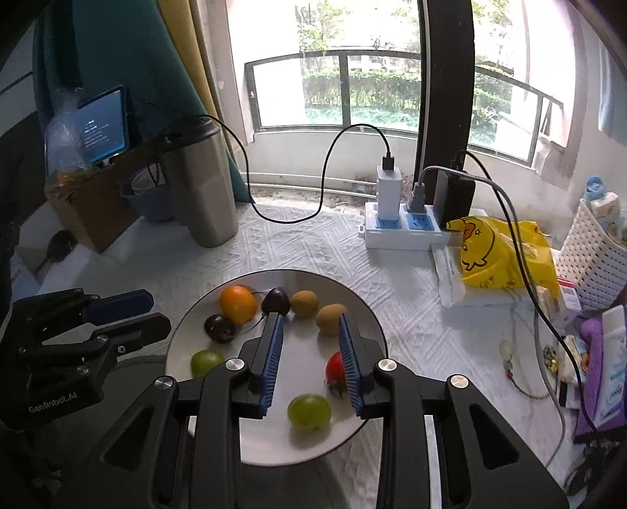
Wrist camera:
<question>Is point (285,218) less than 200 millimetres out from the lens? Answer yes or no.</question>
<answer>No</answer>
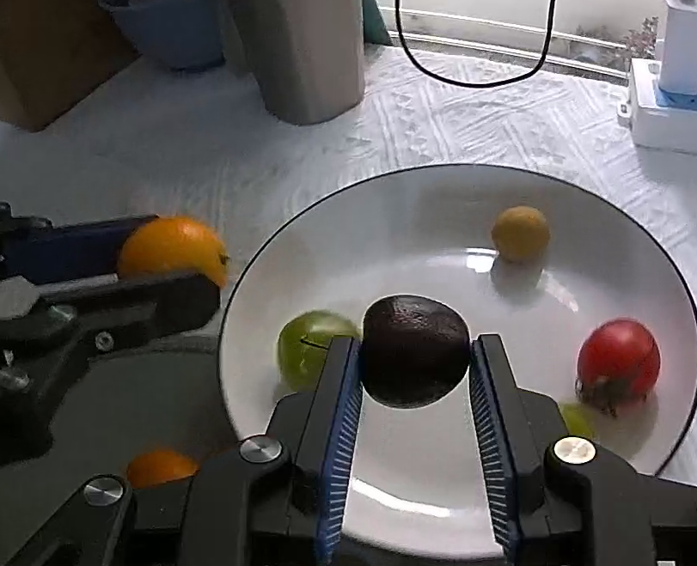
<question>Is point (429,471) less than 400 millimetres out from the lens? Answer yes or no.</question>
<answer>Yes</answer>
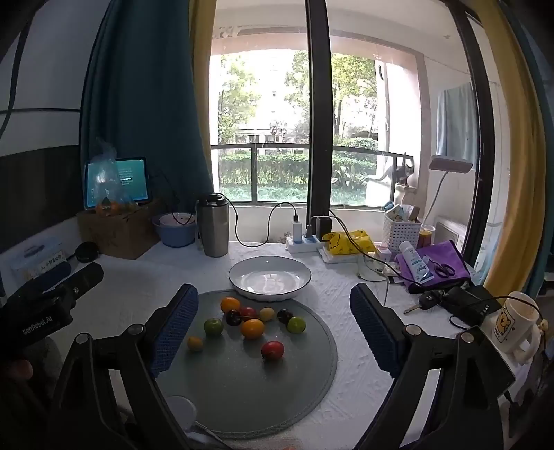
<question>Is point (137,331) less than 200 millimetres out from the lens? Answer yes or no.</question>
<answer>Yes</answer>
